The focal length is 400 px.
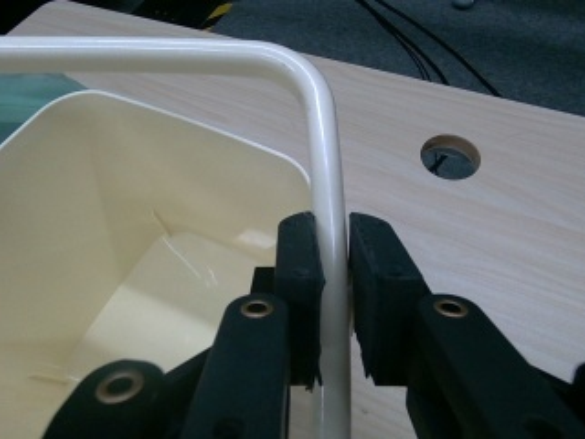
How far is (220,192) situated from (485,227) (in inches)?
8.08

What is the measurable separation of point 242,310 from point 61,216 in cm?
19.4

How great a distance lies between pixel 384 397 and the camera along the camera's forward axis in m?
0.251

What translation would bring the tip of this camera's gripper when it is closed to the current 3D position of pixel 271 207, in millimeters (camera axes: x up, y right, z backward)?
(13, -21, -99)

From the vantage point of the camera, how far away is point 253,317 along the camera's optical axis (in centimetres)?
6.6

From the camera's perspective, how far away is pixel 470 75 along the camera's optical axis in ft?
4.160

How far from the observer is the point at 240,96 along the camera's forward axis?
0.403 m

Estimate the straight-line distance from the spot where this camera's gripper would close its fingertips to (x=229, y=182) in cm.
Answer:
11.3

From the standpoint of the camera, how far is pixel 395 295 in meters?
0.072

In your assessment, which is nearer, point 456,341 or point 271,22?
point 456,341

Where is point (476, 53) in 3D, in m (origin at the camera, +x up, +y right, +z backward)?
(0.555, 0.616, -1.316)

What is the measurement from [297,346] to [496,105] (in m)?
0.371

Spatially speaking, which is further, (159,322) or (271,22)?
(271,22)

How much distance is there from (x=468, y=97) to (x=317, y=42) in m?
1.167

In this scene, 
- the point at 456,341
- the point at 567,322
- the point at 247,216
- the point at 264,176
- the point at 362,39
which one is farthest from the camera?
the point at 362,39

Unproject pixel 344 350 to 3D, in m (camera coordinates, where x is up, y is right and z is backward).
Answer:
(-0.028, 0.011, -0.086)

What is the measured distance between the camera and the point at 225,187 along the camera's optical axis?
0.728 feet

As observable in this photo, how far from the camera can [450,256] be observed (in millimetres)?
295

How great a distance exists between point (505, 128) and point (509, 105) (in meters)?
0.031

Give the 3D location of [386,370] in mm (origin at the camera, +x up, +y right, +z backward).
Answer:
(-29, 18, -76)

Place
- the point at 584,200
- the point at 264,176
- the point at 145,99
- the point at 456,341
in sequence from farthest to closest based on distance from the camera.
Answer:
the point at 145,99 → the point at 584,200 → the point at 264,176 → the point at 456,341

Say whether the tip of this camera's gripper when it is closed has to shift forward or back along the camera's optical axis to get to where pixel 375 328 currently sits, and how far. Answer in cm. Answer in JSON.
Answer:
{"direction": "back", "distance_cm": 3.8}

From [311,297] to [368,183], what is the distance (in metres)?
0.272

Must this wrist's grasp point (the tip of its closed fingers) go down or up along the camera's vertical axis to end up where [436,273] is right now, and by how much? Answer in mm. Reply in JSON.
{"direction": "down", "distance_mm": 33}

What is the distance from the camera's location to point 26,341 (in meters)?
0.225

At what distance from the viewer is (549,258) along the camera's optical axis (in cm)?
28.7

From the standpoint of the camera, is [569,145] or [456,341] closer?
[456,341]
